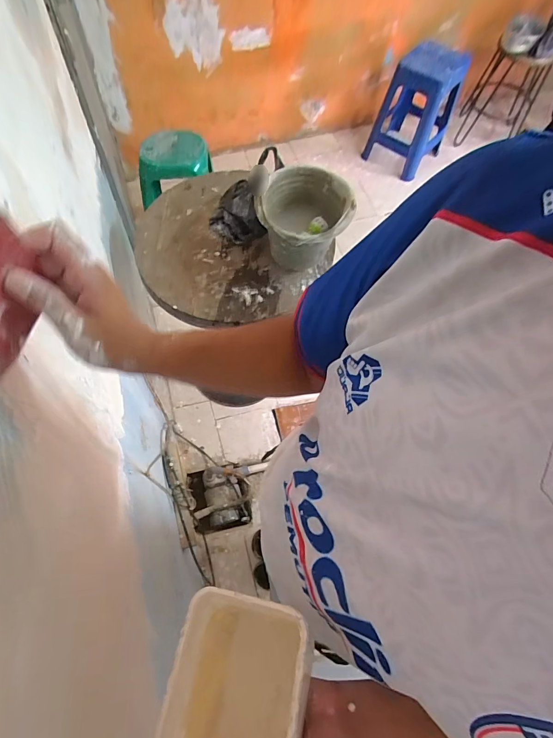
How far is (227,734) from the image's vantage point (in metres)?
0.309

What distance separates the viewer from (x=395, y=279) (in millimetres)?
256

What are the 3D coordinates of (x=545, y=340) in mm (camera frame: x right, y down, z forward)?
(122, -9, 189)

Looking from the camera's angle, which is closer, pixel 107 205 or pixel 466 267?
pixel 466 267

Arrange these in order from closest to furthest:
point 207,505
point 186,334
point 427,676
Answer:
point 427,676 → point 186,334 → point 207,505

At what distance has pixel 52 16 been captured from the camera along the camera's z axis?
48.97 inches

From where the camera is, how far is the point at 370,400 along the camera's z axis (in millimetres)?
253

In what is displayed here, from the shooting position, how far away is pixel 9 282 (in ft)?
0.880

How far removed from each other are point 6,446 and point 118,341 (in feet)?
0.462

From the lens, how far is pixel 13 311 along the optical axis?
0.936 ft

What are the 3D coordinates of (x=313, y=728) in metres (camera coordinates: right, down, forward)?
(0.036, 0.355, 0.313)

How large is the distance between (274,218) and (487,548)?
1064 millimetres

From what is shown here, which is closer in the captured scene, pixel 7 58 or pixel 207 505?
pixel 7 58

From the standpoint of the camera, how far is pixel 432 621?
8.13 inches

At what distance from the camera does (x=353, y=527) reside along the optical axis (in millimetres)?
271

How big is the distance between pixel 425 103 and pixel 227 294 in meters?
2.104

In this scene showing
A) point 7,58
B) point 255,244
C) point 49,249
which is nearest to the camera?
point 49,249

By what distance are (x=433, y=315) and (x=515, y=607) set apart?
15.6 centimetres

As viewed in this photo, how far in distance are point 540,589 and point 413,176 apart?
2804mm

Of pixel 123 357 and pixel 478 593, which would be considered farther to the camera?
pixel 123 357

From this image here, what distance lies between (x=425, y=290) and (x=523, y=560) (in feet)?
0.501

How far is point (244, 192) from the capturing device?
1.140m

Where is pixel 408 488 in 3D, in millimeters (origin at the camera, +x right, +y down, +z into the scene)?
(77, 75, 220)
